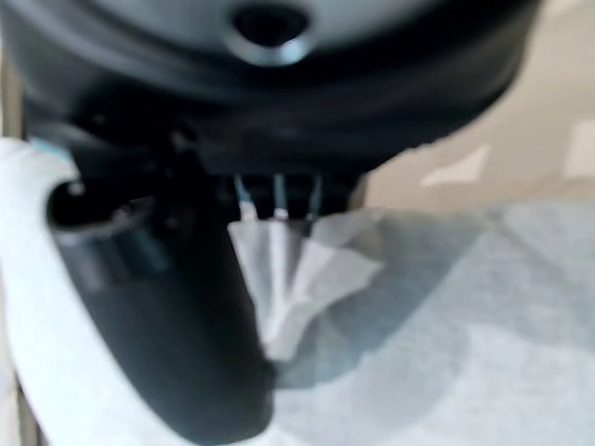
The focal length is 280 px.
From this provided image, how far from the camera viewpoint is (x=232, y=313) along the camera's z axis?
65 mm

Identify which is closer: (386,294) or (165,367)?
(165,367)

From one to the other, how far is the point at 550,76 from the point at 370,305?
0.706 ft

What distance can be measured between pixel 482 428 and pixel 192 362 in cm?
9.0

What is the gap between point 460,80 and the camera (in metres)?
0.048

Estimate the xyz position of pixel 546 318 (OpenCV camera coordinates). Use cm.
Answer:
(7.3, 2.5, 8.1)

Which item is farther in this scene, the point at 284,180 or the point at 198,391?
the point at 284,180

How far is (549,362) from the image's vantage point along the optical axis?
0.259 ft

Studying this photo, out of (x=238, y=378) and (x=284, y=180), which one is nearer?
(x=238, y=378)

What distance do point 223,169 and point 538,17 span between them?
0.253 metres

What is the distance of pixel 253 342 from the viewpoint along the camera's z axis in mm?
71

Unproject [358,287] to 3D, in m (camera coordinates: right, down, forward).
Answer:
(0.022, 0.019, 0.099)

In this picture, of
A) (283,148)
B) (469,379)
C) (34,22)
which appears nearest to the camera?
(34,22)

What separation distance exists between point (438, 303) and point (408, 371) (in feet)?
0.079

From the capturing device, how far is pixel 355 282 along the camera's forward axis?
0.100m

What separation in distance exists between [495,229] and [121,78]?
0.361 feet

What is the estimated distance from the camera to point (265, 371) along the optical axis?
79 mm

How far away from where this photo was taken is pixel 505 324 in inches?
3.30

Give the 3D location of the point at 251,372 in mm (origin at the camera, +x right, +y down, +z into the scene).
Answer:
(-11, 35, 71)

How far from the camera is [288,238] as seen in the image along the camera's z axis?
0.124 m

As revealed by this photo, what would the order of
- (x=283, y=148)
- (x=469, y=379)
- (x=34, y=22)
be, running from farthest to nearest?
(x=469, y=379)
(x=283, y=148)
(x=34, y=22)

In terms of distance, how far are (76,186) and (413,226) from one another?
98 mm

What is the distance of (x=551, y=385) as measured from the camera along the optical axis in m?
0.079
